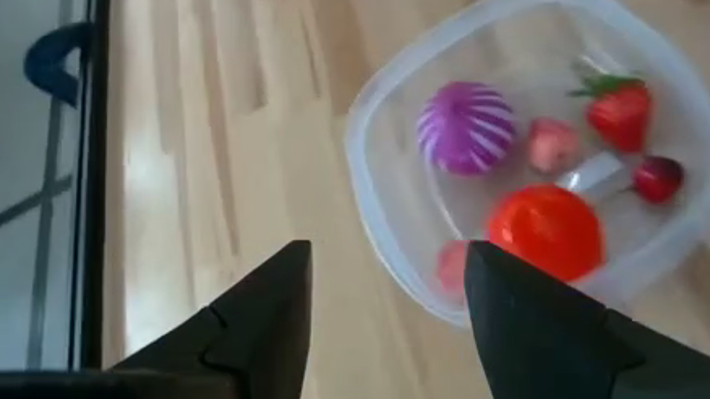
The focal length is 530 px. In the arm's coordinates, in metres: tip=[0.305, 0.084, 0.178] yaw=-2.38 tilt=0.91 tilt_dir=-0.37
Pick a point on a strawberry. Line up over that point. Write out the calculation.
Strawberry: at (620, 111)
Where the gripper would land: (559, 361)
Error right in the image ≈ 0.053 m
Error up in the image ≈ 0.115 m
Image right, in the arm's axes = (cos(yaw), sin(yaw)) = (cos(-2.38), sin(-2.38)) = (-0.724, -0.690)
Image up, in the arm's axes = (-sin(yaw), cos(yaw)) = (0.690, -0.724)
Move = error right × image right + error up × image up = 0.053 × (-0.724, -0.690) + 0.115 × (0.690, -0.724) = (0.041, -0.120) m
Target = tip + move = (0.305, 0.084) + (0.041, -0.120) = (0.346, -0.036) m
Distance to move = √(0.041² + (-0.120)²) = 0.127 m
Already lined up (within 0.02 m)? 0.127 ≥ 0.02, so no
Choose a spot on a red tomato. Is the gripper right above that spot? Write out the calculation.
Red tomato: at (543, 232)
Where the gripper would land: (559, 361)
Error right in the image ≈ 0.009 m, ignoring height (the point only appears left of the landing spot because of the viewpoint)
Error up in the image ≈ 0.054 m
Image right, in the arm's axes = (cos(yaw), sin(yaw)) = (cos(-2.38), sin(-2.38)) = (-0.724, -0.690)
Image up, in the arm's axes = (-sin(yaw), cos(yaw)) = (0.690, -0.724)
Move = error right × image right + error up × image up = 0.009 × (-0.724, -0.690) + 0.054 × (0.690, -0.724) = (0.031, -0.045) m
Target = tip + move = (0.305, 0.084) + (0.031, -0.045) = (0.336, 0.039) m
Distance to move = √(0.031² + (-0.045)²) = 0.055 m
Lined up (within 0.02 m)? 0.055 ≥ 0.02, so no
